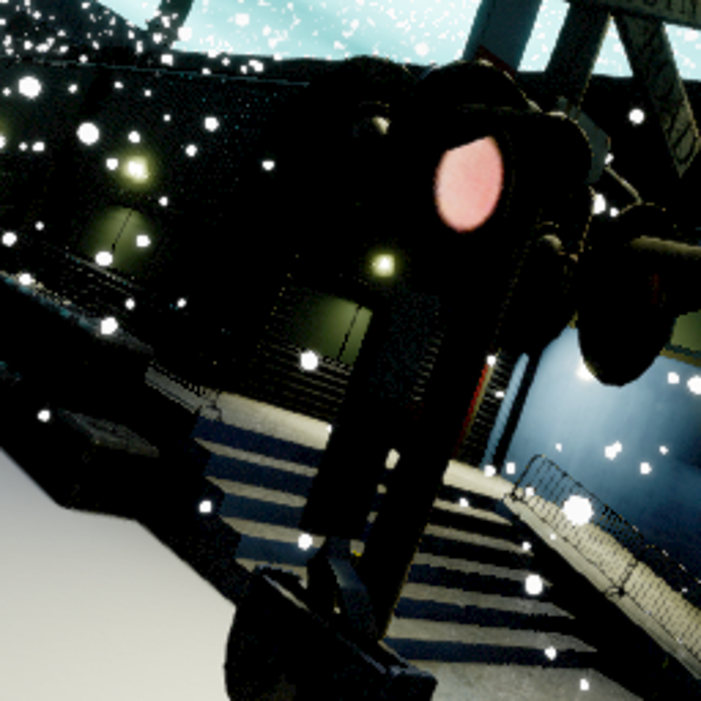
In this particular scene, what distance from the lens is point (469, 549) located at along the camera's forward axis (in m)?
13.6

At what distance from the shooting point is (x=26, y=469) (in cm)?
1133

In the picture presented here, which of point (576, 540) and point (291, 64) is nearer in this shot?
point (576, 540)

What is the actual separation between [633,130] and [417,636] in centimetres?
1321

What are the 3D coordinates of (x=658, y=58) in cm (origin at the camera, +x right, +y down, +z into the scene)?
(132, -123, 348)

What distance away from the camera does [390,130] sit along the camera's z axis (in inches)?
97.2

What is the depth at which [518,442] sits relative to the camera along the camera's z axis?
19.7 m

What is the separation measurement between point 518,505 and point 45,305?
857 centimetres

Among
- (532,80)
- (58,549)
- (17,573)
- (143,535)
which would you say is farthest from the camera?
(532,80)

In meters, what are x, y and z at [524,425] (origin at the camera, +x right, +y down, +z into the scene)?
(3.83, 1.47, 19.68)

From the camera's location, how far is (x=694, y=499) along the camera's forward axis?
1684 centimetres

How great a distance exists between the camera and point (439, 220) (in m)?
2.69

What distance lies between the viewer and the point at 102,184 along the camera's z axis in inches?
718

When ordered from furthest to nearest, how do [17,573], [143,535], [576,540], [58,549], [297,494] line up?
[576,540]
[297,494]
[143,535]
[58,549]
[17,573]

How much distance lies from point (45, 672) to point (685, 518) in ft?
42.8

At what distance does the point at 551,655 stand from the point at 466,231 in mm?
10731

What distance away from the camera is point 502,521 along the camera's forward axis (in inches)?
593

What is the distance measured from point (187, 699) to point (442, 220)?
568 cm

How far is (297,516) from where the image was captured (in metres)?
11.1

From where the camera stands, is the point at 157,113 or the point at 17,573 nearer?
the point at 17,573

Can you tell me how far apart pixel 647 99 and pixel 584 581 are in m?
11.8

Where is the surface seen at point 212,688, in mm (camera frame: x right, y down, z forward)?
(-1042, 2515, 7704)

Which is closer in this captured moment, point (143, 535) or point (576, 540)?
point (143, 535)
